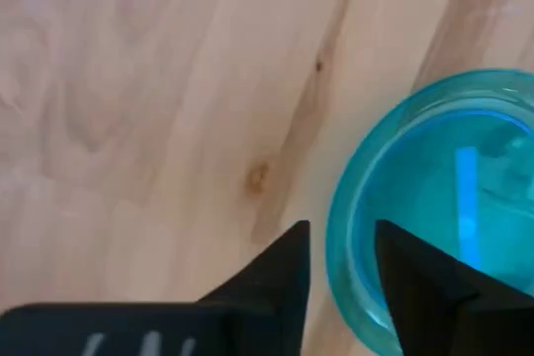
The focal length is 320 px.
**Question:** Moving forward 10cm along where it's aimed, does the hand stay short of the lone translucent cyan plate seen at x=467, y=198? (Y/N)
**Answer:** N

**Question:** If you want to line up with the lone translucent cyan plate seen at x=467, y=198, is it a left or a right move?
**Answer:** Right

